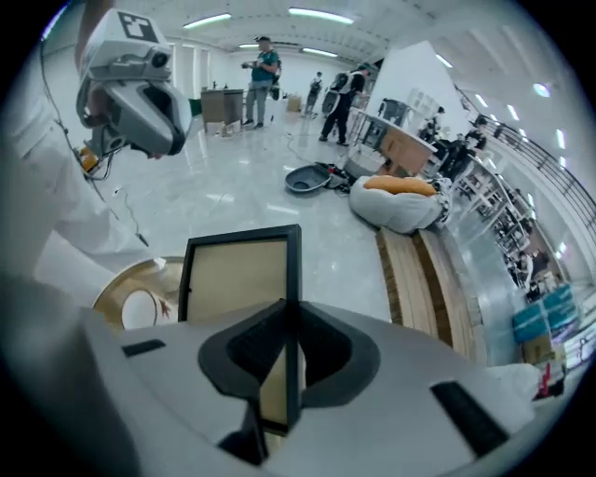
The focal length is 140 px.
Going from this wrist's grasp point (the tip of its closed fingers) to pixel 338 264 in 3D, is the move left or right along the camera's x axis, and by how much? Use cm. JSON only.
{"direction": "right", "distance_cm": 27.0}

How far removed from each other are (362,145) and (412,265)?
4.471 ft

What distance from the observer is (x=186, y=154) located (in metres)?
1.439

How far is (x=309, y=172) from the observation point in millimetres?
1344

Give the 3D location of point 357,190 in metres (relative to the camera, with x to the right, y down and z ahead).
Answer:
(0.511, -0.370, 1.123)

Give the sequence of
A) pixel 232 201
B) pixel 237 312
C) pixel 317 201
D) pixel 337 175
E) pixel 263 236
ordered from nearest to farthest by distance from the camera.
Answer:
pixel 237 312
pixel 263 236
pixel 232 201
pixel 317 201
pixel 337 175

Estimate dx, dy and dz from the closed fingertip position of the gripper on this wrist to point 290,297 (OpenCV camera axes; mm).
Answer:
(1, 1, 6)

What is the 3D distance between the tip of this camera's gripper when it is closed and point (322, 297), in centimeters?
70.4

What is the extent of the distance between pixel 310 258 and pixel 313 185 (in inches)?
30.10

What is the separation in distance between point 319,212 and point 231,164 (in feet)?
3.676

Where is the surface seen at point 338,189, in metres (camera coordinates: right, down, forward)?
(0.426, -0.459, 1.394)

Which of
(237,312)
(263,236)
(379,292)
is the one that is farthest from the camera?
(379,292)

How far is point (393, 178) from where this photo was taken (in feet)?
3.150

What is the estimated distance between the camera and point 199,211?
3.049 feet

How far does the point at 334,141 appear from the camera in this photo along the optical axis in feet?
8.611

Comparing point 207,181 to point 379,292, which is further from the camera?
point 207,181

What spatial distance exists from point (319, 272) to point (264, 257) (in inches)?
28.93

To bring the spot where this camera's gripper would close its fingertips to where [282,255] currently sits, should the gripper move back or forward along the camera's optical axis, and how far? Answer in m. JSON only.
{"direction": "forward", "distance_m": 0.021}

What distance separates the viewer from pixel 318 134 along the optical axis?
271.2cm

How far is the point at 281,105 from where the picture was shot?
2926 mm

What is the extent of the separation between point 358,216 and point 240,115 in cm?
289.5

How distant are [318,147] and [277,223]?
6.090 feet

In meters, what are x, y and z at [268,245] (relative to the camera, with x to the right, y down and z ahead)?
(-0.028, 0.011, 0.132)

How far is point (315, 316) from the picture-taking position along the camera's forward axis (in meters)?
0.087

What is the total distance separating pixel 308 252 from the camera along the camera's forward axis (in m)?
0.884

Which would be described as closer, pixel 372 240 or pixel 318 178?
pixel 372 240
